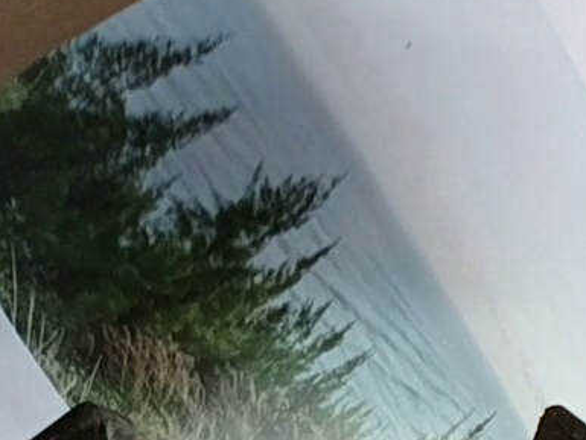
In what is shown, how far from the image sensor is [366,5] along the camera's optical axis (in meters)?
0.163

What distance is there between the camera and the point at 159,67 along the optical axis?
15.4cm

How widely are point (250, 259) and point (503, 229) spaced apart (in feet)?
0.294

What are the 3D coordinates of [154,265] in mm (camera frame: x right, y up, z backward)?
(-43, -15, -156)

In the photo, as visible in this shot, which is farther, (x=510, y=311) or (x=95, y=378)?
(x=510, y=311)

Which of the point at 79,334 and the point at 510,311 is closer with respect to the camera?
the point at 79,334

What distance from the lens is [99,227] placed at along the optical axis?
6.01 inches

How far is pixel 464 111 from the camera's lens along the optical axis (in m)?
0.170

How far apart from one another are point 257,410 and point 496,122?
13.0 centimetres

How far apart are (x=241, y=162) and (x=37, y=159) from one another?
66 mm

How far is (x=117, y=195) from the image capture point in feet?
0.502

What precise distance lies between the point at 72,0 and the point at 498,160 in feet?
0.518

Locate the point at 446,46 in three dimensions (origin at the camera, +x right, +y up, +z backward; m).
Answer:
(0.054, 0.061, -0.168)

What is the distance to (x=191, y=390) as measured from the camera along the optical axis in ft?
0.520

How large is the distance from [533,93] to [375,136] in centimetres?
6.7

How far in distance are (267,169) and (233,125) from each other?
0.017 meters

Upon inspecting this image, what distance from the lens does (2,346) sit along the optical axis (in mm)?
149

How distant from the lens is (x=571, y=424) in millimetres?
82

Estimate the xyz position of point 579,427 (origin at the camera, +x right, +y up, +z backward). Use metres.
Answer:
(0.052, -0.040, -0.080)

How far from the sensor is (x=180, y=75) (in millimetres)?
155
